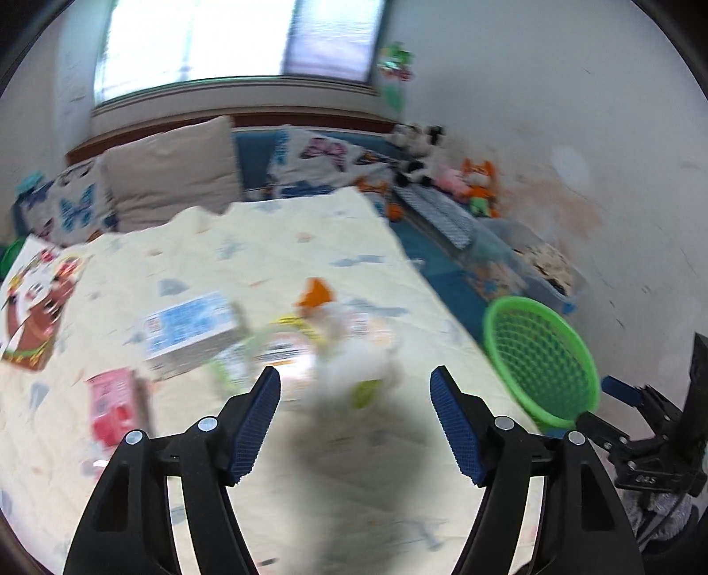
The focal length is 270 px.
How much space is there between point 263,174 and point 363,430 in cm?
115.6

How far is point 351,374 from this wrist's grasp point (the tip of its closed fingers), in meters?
0.093

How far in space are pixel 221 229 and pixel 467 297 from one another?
2.731ft

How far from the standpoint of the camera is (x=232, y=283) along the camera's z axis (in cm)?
35.6

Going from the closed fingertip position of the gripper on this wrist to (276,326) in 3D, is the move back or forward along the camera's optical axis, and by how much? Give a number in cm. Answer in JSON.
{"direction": "forward", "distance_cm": 7.6}

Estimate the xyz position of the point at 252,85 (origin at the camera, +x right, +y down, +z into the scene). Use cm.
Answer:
(-65.7, -140.1, 126.2)

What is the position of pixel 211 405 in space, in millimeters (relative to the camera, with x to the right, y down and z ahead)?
(-140, 103, 229)

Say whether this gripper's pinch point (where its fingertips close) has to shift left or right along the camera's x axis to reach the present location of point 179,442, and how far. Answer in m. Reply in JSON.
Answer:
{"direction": "left", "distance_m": 0.051}

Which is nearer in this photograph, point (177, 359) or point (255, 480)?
point (255, 480)

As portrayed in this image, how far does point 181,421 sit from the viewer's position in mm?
207

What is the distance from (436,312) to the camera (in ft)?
1.266

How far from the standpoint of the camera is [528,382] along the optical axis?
50.0 centimetres

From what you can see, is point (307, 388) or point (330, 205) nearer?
point (307, 388)

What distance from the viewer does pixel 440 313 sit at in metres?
0.384

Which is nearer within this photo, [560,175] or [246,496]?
[246,496]

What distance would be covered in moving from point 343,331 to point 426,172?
1163 millimetres

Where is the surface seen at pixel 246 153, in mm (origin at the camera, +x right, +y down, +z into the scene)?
(-465, -640, 995)

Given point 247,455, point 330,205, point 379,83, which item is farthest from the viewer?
point 379,83

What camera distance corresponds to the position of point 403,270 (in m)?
0.447

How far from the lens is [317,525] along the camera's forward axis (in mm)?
168

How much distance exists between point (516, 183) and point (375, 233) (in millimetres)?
877

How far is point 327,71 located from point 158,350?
2.100 m

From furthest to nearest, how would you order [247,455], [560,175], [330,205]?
[560,175] > [330,205] > [247,455]

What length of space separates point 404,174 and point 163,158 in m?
1.110

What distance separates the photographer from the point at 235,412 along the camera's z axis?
0.266ft

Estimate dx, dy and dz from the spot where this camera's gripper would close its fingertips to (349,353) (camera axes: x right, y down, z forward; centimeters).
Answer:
(-0.3, 1.2, 10.6)

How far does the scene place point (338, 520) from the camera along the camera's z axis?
17.4 cm
